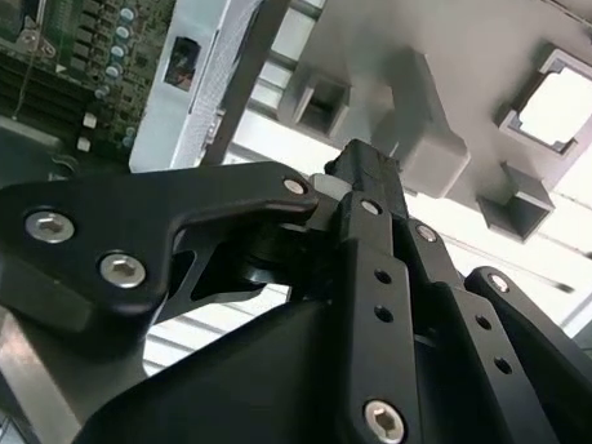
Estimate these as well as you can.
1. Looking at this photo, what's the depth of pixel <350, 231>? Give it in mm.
106 mm
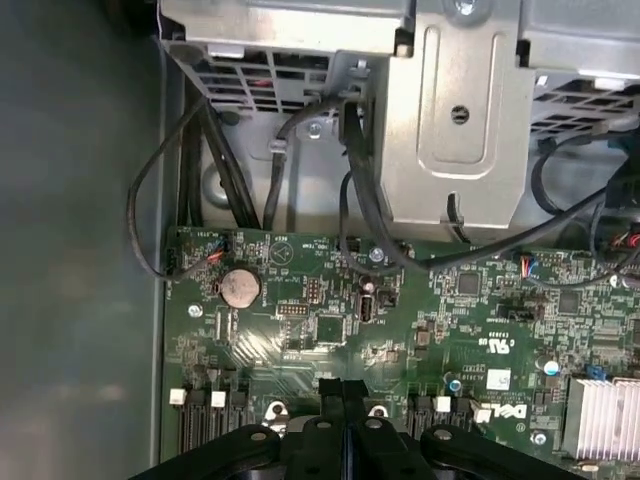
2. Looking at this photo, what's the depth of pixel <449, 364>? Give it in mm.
220 mm
